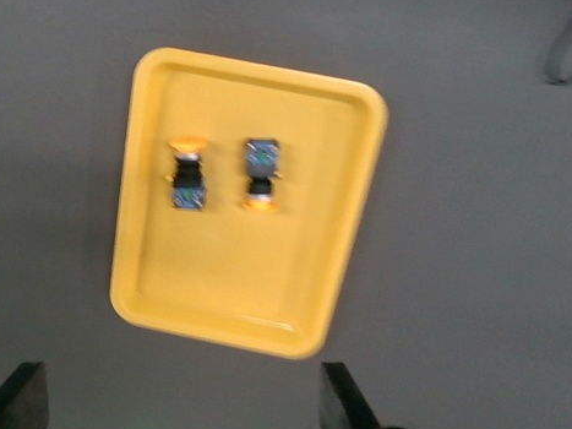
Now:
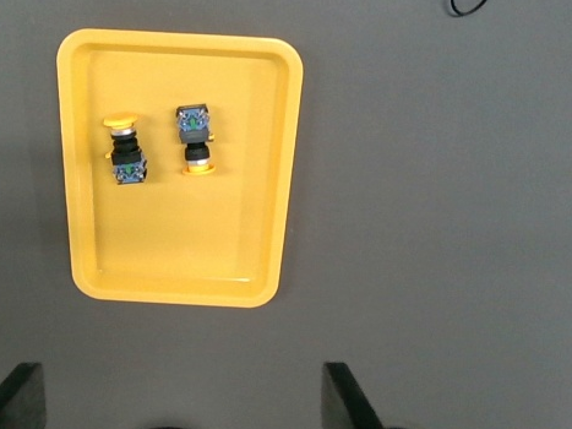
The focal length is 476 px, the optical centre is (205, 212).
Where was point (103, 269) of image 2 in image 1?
[142, 292]
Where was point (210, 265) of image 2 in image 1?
[253, 305]
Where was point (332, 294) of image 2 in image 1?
[377, 356]
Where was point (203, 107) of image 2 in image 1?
[274, 142]
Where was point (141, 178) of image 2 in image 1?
[198, 205]
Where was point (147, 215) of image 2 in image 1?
[197, 244]
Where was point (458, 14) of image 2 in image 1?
[551, 81]
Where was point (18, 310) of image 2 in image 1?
[48, 322]
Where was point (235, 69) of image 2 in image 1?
[313, 108]
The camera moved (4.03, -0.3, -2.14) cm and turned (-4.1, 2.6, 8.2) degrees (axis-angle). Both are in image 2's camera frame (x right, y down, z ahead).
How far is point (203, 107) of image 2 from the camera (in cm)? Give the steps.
Match in image 1: (274, 142)
Lens distortion: small
Without the rotation = (274, 142) rotated by (4.1, -2.6, -8.2) degrees = (240, 100)
Shift in x = 240 − 203 = 37 px
Pixels from centre = 240 − 205 = 35 px
Depth = (focal length × move right − pixels from centre × move ahead) / shift = (476 × 4.03 − 35 × (-2.14)) / 37 = (1918.28 − (-74.9)) / 37 = 1993.18 / 37 = 53.9 cm
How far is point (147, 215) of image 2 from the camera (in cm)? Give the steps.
Match in image 1: (197, 244)
Lens distortion: small
Without the rotation = (197, 244) rotated by (4.1, -2.6, -8.2) degrees = (178, 212)
Shift in x = 178 − 147 = 31 px
Pixels from centre = 178 − 205 = -27 px
Depth = (focal length × move right − pixels from centre × move ahead) / shift = (476 × 4.03 − (-27) × (-2.14)) / 31 = (1918.28 − 57.78) / 31 = 1860.5 / 31 = 60.0 cm
